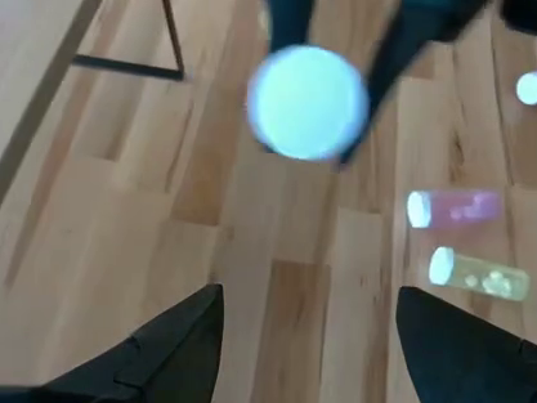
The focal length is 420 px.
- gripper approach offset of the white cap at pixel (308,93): 0.9 centimetres
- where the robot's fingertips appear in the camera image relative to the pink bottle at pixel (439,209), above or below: Below
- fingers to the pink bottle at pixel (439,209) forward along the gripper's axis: 19.7 centimetres
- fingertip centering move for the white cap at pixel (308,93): Left: 0.4 centimetres, then up: 5.3 centimetres
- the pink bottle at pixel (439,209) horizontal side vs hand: Right
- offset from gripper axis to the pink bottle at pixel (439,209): Right: 10.6 centimetres, then down: 3.2 centimetres
